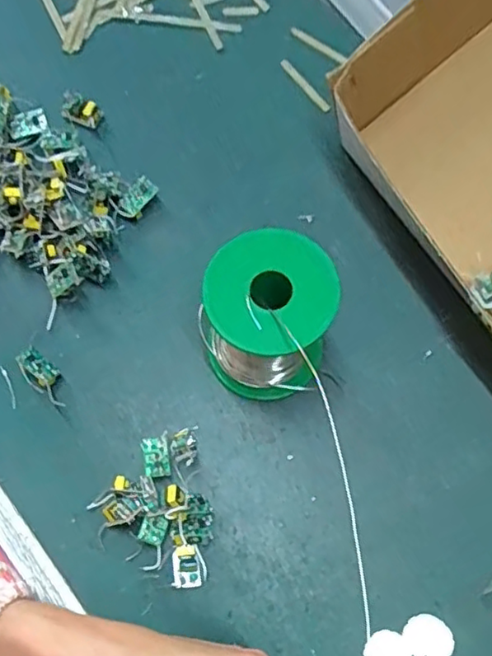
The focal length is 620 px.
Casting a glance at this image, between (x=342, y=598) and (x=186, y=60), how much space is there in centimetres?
37.8

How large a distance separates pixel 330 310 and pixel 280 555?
0.458 feet

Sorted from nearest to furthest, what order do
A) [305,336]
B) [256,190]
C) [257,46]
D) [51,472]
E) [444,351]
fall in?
1. [305,336]
2. [51,472]
3. [444,351]
4. [256,190]
5. [257,46]

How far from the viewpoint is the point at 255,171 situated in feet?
1.484

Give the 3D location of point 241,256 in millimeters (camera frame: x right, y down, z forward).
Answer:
(-3, -31, 336)

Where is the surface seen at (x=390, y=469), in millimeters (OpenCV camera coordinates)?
(86, 87, 362)

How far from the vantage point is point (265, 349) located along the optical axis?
32.0 cm

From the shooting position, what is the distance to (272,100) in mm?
481

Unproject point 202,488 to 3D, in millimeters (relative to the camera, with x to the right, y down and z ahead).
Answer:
(-26, 96, 353)

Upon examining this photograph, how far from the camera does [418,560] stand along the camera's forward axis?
1.114ft

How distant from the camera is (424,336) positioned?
0.399 m

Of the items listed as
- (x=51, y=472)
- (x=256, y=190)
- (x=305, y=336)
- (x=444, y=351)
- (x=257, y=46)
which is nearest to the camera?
(x=305, y=336)

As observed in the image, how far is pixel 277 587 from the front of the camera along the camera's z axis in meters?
0.331

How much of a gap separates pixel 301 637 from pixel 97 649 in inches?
5.63

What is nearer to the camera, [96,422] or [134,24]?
[96,422]

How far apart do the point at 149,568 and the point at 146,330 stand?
0.488 ft

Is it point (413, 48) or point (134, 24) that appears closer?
point (413, 48)

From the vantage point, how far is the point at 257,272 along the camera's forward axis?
1.099ft

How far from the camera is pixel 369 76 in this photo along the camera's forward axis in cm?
42.4

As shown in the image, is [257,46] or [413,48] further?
[257,46]

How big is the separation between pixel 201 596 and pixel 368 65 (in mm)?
324

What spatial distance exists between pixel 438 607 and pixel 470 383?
13.9cm

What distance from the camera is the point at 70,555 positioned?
33.6 cm
